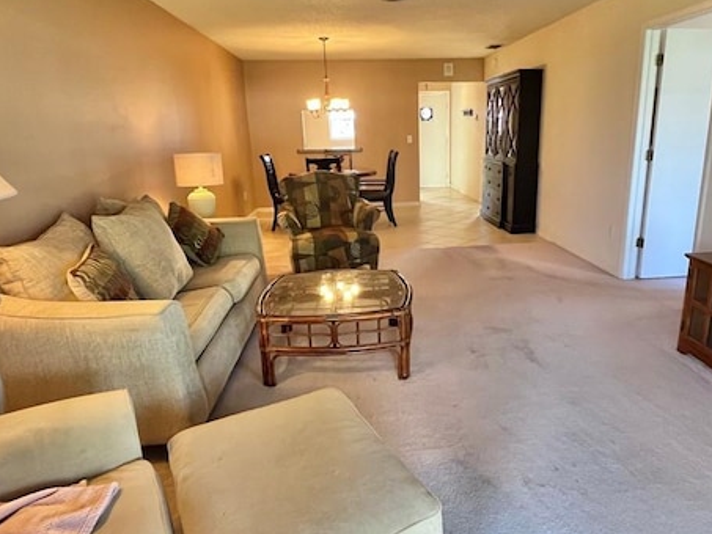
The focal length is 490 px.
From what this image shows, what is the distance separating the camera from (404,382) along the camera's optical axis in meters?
2.61

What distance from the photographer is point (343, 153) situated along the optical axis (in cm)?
734

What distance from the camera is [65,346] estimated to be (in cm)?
192

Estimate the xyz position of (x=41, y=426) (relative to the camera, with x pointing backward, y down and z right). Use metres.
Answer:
(-1.35, 0.41, -0.80)

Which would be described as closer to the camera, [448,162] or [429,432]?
[429,432]

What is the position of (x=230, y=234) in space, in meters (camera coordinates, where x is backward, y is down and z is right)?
(-3.63, -0.24, -0.90)

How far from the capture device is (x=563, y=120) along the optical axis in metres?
4.99

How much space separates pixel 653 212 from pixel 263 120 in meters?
5.91

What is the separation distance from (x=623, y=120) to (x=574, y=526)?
3.46m

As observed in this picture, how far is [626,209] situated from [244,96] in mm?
5871

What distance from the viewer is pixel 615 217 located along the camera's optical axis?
13.6 feet

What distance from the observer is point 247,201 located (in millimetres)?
7541

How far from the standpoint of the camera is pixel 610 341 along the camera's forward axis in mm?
2929

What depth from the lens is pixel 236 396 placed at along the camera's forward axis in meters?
2.58

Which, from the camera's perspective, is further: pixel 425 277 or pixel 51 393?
pixel 425 277

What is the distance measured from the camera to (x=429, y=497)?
4.01ft

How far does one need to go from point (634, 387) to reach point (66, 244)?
114 inches

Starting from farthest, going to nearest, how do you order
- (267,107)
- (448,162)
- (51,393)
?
(448,162) → (267,107) → (51,393)

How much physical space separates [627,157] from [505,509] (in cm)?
328

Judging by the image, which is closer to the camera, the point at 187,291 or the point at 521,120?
the point at 187,291

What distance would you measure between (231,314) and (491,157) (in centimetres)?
495

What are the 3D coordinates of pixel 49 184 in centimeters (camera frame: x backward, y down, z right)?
(-278, -45, -163)

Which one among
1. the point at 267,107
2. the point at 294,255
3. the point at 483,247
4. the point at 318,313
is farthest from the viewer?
the point at 267,107
